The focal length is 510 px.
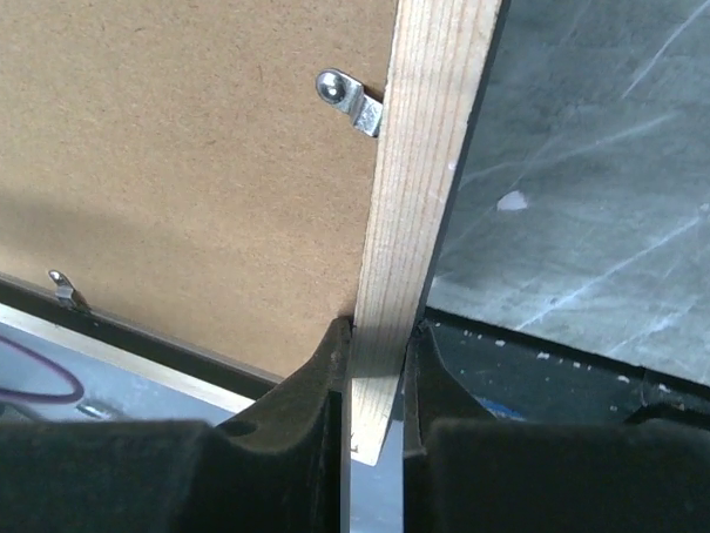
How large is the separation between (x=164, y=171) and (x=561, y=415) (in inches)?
8.92

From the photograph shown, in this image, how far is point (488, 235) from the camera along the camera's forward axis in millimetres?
186

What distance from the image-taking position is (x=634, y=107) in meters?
0.133

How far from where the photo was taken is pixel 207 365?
19.2 cm

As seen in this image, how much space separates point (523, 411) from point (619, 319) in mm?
96

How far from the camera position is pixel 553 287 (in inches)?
7.68

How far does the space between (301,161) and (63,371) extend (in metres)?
0.438

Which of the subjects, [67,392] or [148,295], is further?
[67,392]

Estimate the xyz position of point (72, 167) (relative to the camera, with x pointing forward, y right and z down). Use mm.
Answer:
(159, -84, -30)

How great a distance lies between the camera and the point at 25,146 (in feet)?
0.531

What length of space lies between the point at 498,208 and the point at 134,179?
11.6 centimetres

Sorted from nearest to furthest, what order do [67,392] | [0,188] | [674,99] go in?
[674,99] → [0,188] → [67,392]

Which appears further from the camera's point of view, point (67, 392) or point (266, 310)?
point (67, 392)

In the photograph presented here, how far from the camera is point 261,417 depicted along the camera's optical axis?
7.9 centimetres

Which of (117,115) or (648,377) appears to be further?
(648,377)

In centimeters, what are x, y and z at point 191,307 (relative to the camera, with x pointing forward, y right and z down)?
(17.8, -5.5, 1.4)

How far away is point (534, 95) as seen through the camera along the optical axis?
14.0 cm

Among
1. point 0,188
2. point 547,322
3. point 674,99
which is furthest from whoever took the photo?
point 547,322

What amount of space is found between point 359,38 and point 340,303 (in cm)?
7.5

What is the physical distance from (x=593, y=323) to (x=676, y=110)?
100 millimetres

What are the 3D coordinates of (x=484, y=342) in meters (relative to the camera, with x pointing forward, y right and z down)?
(0.236, 0.061, 0.036)

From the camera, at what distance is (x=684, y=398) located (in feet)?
0.721

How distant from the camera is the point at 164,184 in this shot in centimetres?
14.9
